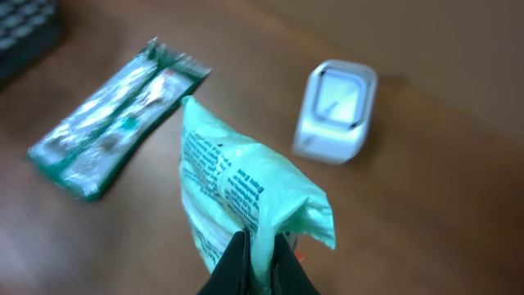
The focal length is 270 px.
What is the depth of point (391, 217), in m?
0.386
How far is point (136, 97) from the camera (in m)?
0.457
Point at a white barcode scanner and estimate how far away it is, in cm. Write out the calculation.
Location: (342, 81)
Opposite edges: (324, 161), (348, 62)
Size in the image = √((348 − 324)² + (161 − 62)²) = 102 px
Actual size ≈ 15.4 cm
Distance = focal length × actual size / size in the image = 270 × 15.4 / 102 = 40.8 cm
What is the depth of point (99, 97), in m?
0.454
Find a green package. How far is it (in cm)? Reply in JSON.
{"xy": [80, 155], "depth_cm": 41.2}
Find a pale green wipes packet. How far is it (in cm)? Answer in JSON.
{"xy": [246, 189], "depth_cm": 9.4}
